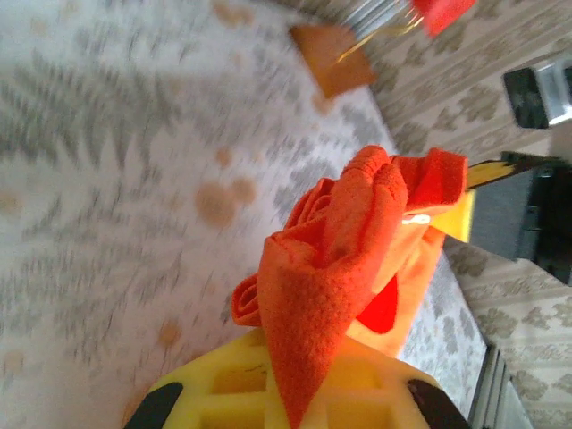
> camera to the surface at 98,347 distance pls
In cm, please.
In camera coordinates, the surface at 98,347 has a depth of 21.6 cm.
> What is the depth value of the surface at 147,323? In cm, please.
Looking through the camera, the surface at 147,323 is about 24.2 cm away.
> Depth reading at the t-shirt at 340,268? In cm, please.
The t-shirt at 340,268 has a depth from the camera of 6.8 cm.
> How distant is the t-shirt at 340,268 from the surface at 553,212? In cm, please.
The estimated distance from the t-shirt at 340,268 to the surface at 553,212 is 20.7 cm.
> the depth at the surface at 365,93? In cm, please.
From the viewpoint of this photo, the surface at 365,93 is 67.7 cm away.
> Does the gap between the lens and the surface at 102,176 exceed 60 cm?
No
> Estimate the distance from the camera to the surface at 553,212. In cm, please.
In camera coordinates, the surface at 553,212 has a depth of 20.9 cm.
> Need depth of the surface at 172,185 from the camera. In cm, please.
From the lens, the surface at 172,185 is about 29.5 cm away.
